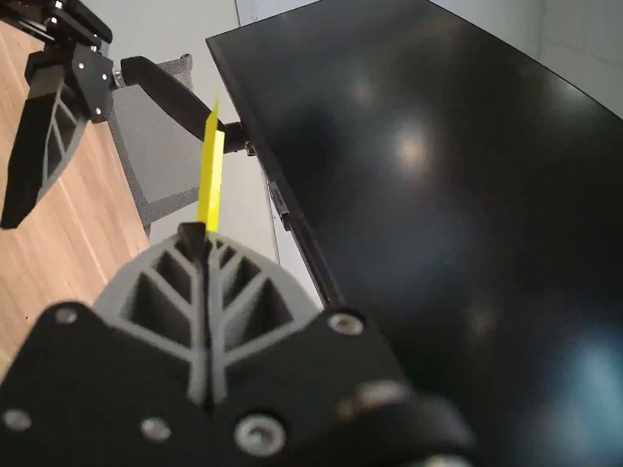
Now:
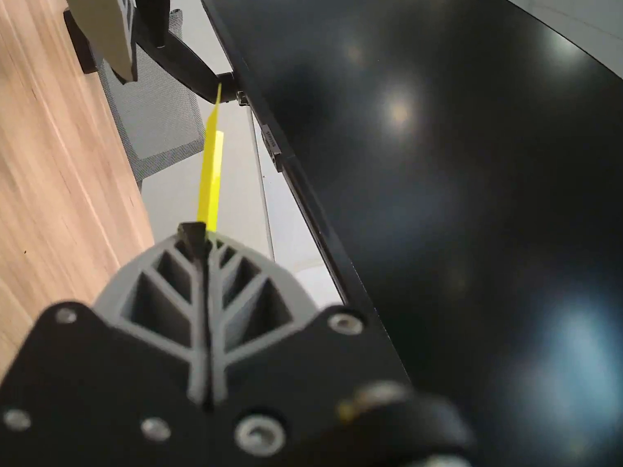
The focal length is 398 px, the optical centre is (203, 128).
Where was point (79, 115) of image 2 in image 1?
[86, 166]
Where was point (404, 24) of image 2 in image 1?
[412, 76]
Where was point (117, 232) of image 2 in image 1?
hidden
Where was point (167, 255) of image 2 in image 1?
on the gripper
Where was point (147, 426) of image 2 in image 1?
on the gripper
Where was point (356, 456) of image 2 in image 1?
on the gripper
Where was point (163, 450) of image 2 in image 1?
on the gripper
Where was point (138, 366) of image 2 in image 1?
on the gripper
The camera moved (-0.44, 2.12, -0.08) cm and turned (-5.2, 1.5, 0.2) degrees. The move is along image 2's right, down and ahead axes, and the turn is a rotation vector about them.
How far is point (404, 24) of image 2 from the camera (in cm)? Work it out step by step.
In image 1: (412, 76)
Lens distortion: too large to triangulate
Estimated depth ≈ 48.1 cm
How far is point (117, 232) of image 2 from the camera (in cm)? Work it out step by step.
In image 1: hidden, so can't triangulate
Estimated depth ≈ 55.0 cm
